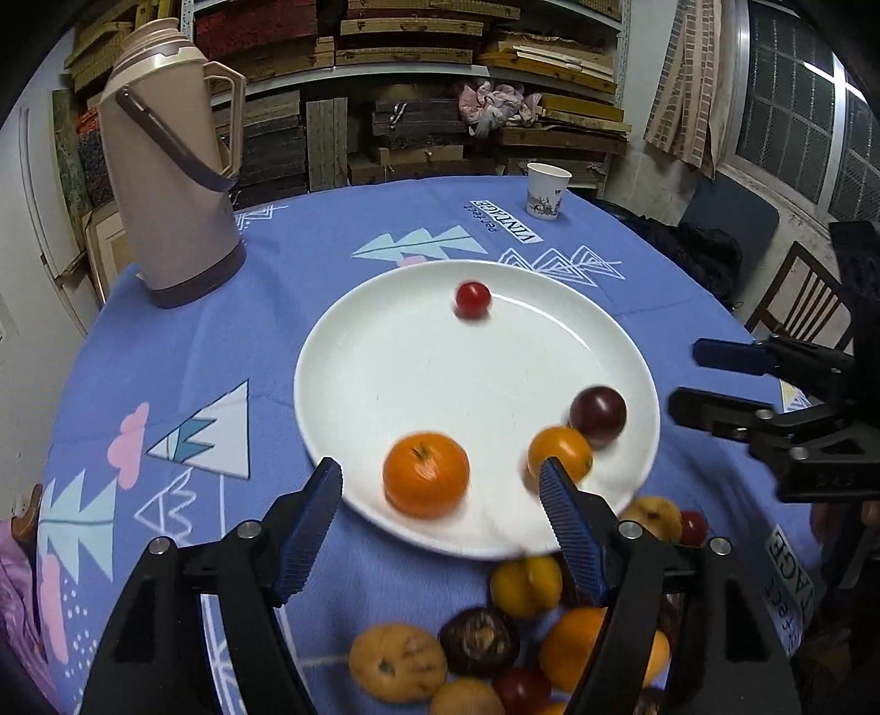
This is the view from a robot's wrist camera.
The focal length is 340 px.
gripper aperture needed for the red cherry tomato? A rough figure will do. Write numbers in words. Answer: three centimetres
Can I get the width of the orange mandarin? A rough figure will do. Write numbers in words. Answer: four centimetres
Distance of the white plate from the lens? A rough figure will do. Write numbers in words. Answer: twenty-seven centimetres
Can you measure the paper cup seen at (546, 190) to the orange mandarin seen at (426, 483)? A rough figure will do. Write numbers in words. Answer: forty-eight centimetres
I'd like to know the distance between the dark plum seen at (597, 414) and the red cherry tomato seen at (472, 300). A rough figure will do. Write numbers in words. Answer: fourteen centimetres
